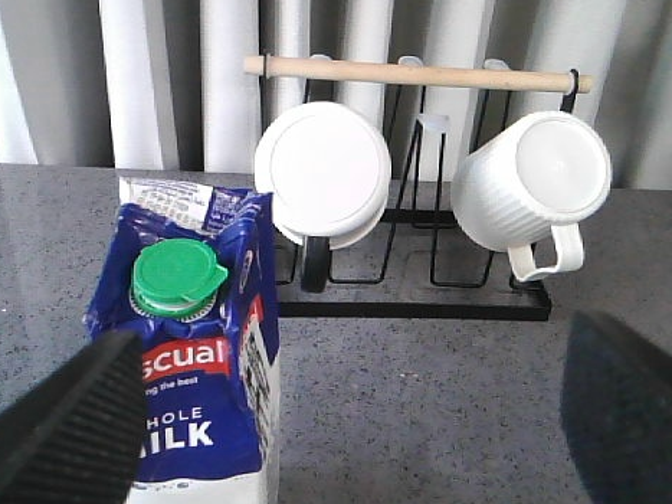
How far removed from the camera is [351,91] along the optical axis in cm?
63.3

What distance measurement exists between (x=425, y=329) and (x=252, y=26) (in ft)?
0.965

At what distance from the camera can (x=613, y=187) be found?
29.66 inches

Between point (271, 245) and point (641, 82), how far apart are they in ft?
1.730

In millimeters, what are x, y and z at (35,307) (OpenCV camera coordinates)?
(-213, 38, 524)

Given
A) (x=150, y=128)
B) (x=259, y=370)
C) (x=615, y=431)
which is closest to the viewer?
(x=615, y=431)

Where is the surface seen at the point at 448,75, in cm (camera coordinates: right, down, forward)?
(7.8, -12.3, 48.1)

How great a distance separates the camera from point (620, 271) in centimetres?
59.8

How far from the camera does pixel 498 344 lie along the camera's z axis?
0.520 metres

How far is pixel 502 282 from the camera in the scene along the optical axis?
0.569m

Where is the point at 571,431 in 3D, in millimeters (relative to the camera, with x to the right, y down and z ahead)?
(35, 26, 106)

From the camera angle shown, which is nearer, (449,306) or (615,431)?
(615,431)

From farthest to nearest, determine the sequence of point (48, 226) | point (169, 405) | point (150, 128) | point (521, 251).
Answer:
point (150, 128) > point (48, 226) > point (521, 251) > point (169, 405)

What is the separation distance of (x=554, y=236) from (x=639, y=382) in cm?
37.5

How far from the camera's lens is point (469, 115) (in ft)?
2.147

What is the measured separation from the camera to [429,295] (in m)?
0.552

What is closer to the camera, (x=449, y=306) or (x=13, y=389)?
(x=13, y=389)

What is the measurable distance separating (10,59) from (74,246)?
0.170m

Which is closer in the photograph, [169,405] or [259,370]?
[169,405]

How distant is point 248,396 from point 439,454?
20.1cm

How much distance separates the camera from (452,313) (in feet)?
1.757

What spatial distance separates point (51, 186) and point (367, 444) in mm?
383

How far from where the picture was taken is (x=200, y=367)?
10.78 inches
